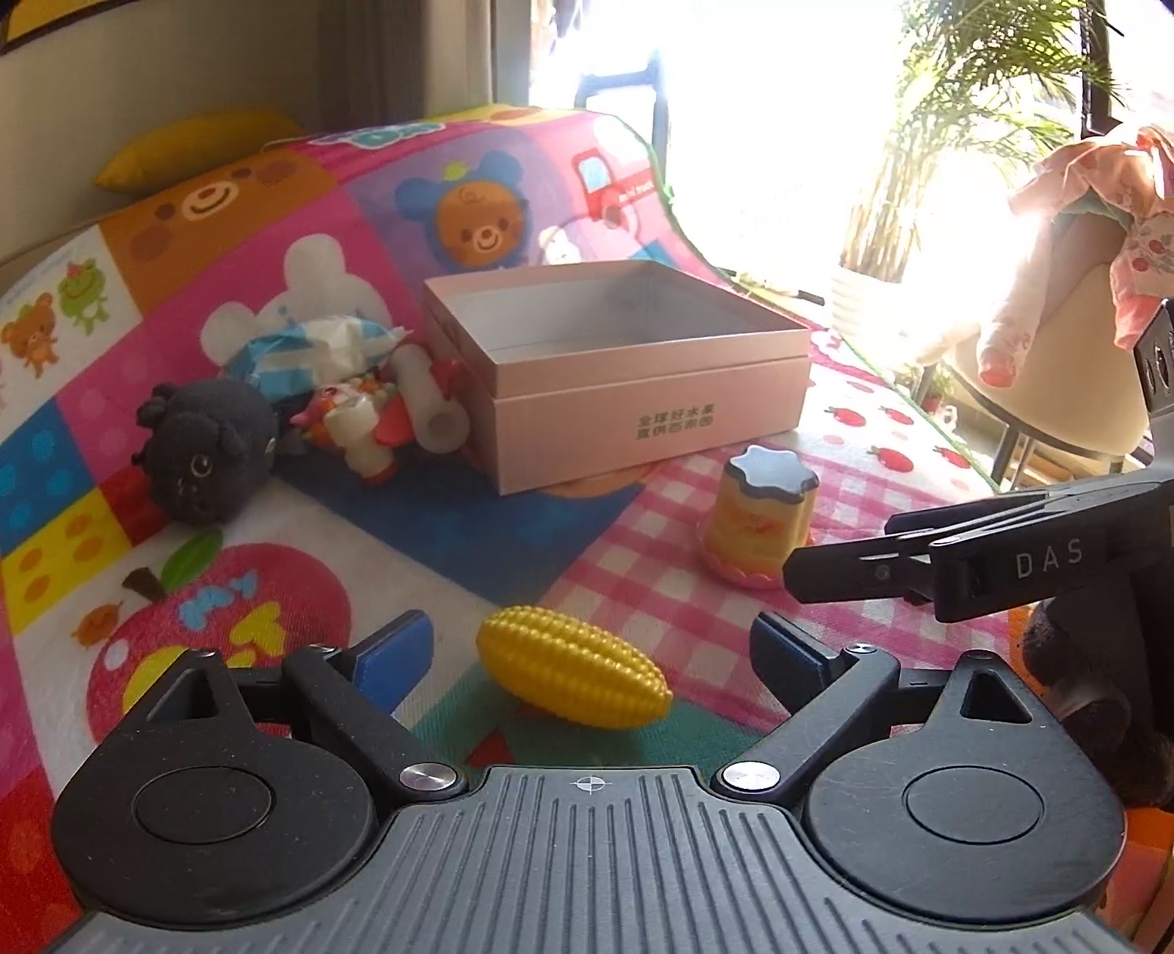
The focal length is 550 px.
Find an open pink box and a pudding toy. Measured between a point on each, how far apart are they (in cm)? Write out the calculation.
Open pink box: pixel (624, 368), depth ≈ 25.7 cm
Pudding toy: pixel (764, 518), depth ≈ 20.9 cm
Gap across the image ≈ 8.6 cm
Depth gap = 25.7 − 20.9 = 4.8 cm
Distance = √(gap across the image² + depth gap²) = √(8.6² + 4.8²) = 9.8 cm
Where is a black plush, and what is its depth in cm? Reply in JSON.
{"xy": [206, 456], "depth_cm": 20.8}
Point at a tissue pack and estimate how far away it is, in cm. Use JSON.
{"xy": [323, 353], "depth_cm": 29.1}
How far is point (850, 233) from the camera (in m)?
1.51
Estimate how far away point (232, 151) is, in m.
0.65
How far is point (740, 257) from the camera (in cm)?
233.4
